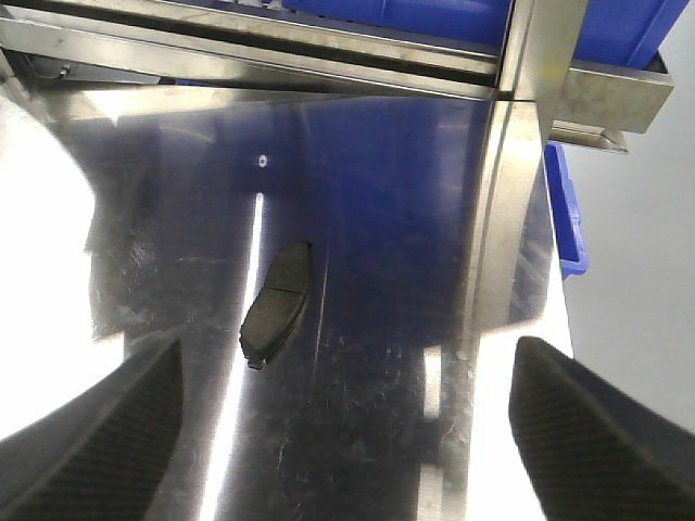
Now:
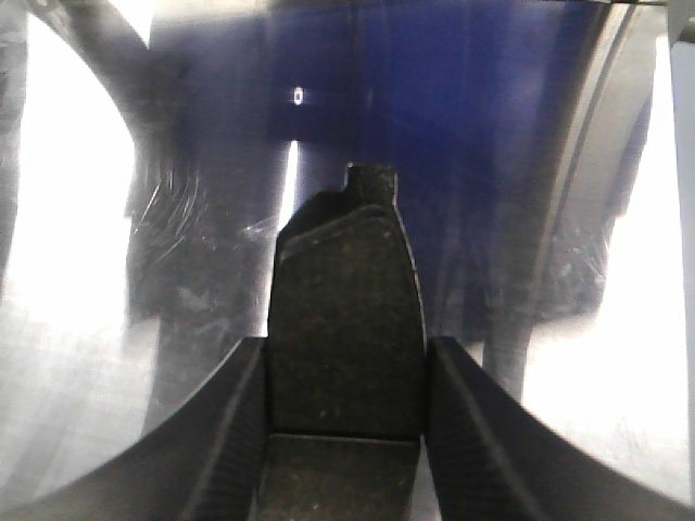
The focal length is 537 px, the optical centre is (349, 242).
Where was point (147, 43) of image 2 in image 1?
[115, 124]
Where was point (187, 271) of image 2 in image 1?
[128, 290]
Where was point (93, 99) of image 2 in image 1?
[58, 160]
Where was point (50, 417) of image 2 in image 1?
out of view
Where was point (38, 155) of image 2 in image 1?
[0, 202]
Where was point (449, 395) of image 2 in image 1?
on the gripper
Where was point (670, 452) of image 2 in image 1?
hidden
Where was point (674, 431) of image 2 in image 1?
hidden
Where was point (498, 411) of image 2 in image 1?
on the gripper
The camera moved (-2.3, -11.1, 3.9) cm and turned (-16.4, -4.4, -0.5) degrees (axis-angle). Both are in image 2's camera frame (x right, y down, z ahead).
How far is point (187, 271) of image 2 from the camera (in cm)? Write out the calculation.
In image 1: (128, 290)
Lens distortion: small
Without the rotation = (128, 290) rotated by (16.4, 4.4, 0.5) degrees = (172, 134)
Disparity in y = 134 − 271 = -137 px
Pixels from centre = 134 − 242 = -108 px
Depth = (focal length × move down − pixels from centre × move ahead) ÷ disparity = (537 × (-11.1) − (-108) × 3.9) ÷ (-137) = (-5960.7 − (-421.2)) ÷ (-137) = -5539.5 ÷ (-137) = 40.4 cm
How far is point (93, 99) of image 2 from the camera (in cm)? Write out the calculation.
In image 1: (58, 160)
Lens distortion: small
Without the rotation = (58, 160) rotated by (16.4, 4.4, 0.5) degrees = (88, -5)
Disparity in y = -5 − 99 = -104 px
Pixels from centre = -5 − 242 = -247 px
Depth = (focal length × move down − pixels from centre × move ahead) ÷ disparity = (537 × (-11.1) − (-247) × 3.9) ÷ (-104) = (-5960.7 − (-963.3)) ÷ (-104) = -4997.4 ÷ (-104) = 48.1 cm
